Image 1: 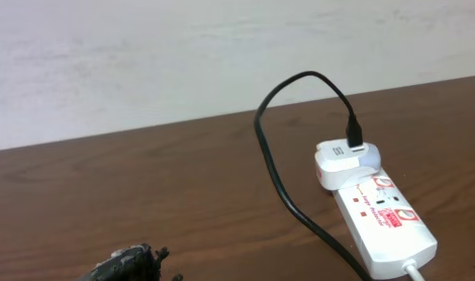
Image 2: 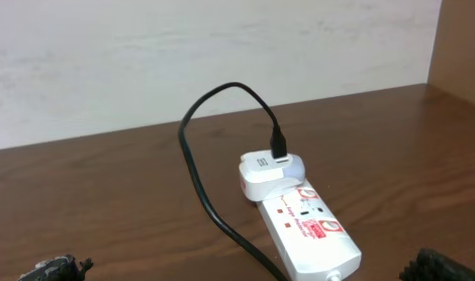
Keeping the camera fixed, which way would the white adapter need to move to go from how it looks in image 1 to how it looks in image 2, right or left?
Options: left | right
left

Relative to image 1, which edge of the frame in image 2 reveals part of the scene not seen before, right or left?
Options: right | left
right

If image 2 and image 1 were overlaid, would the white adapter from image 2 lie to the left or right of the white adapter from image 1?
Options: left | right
left

